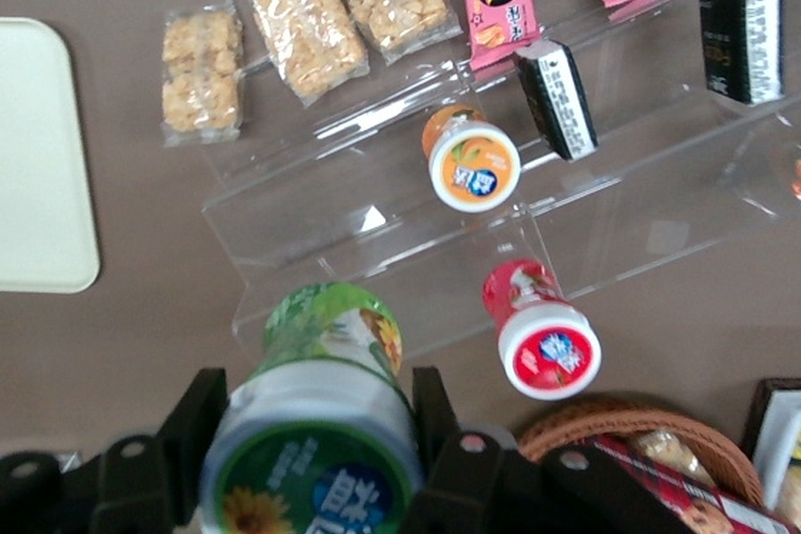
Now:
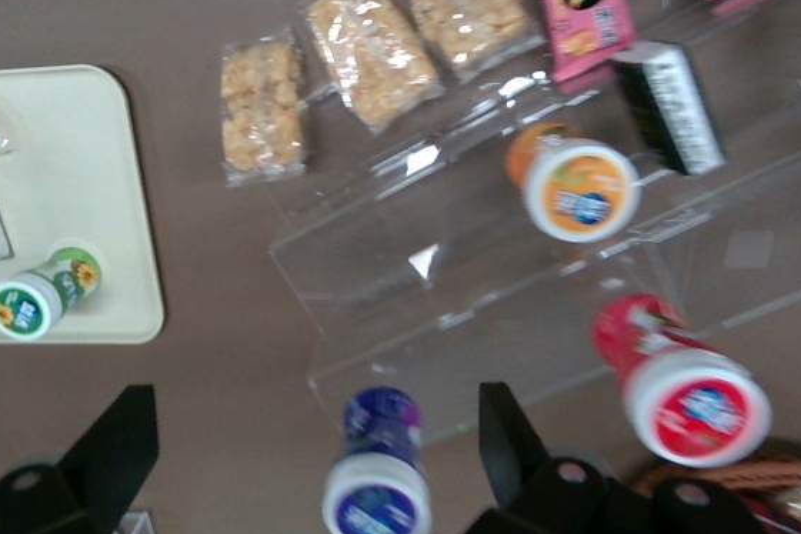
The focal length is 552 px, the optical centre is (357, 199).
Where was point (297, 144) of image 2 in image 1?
[233, 111]
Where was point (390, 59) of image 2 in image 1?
[323, 37]
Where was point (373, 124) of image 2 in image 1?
[304, 97]
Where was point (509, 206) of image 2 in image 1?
[427, 179]
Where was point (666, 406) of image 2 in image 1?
[525, 349]
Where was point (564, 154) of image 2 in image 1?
[461, 134]
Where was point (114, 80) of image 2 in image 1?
[57, 36]
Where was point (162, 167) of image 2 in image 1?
[102, 124]
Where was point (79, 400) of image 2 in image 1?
[10, 346]
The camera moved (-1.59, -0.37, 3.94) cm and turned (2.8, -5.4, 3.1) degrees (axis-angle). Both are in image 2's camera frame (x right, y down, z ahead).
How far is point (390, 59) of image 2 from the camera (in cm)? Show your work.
Same point in image 1: (323, 37)
Lens distortion: small
With the camera's turn undone = (323, 37) rotated by (-2.8, 5.4, -3.1) degrees = (367, 67)
Disparity in x = 367 − 390 = -23 px
Pixels from centre = 367 − 357 = 10 px
Depth = (focal length × move right − pixels from centre × move ahead) ÷ disparity = (552 × (-1.59) − 10 × 3.94) ÷ (-23) = (-877.68 − 39.4) ÷ (-23) = -917.08 ÷ (-23) = 39.9 cm
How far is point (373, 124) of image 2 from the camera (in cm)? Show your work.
Same point in image 1: (304, 97)
Lens distortion: small
With the camera's turn undone = (304, 97) rotated by (-2.8, 5.4, -3.1) degrees = (352, 127)
Disparity in x = 352 − 373 = -21 px
Pixels from centre = 352 − 357 = -5 px
Depth = (focal length × move right − pixels from centre × move ahead) ÷ disparity = (552 × (-1.59) − (-5) × 3.94) ÷ (-21) = (-877.68 − (-19.7)) ÷ (-21) = -857.98 ÷ (-21) = 40.9 cm
